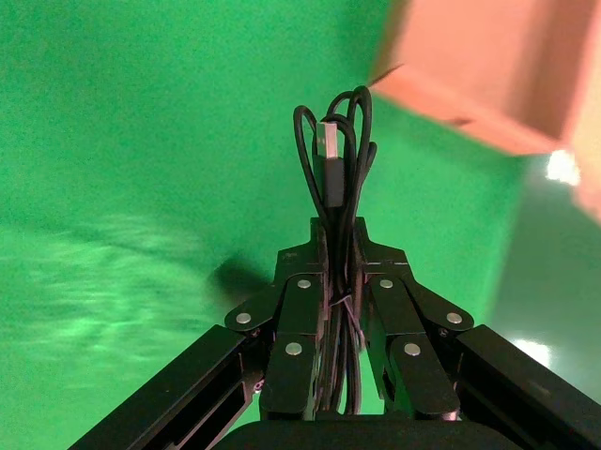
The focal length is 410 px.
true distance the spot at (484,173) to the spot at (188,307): 0.306 m.
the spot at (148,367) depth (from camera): 0.325 m.
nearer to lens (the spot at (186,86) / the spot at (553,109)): The spot at (186,86).
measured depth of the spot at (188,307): 0.331 m.
